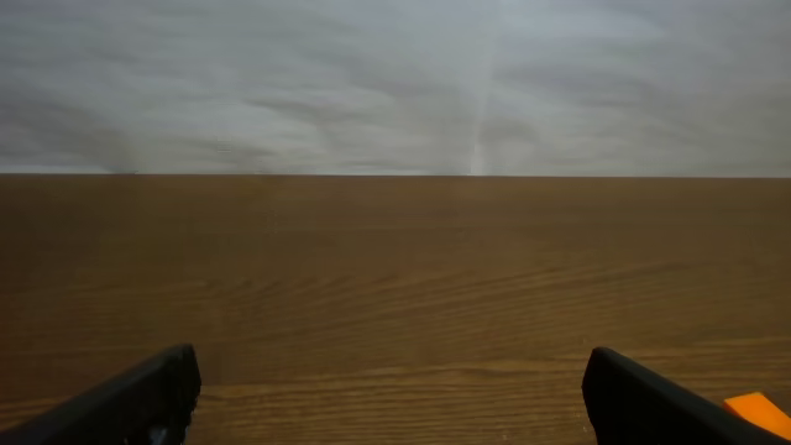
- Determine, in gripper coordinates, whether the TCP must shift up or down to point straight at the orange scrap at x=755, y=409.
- down
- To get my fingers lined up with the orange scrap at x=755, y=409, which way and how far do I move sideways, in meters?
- 0.268 meters to the right
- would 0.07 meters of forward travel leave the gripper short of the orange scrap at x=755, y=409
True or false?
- true
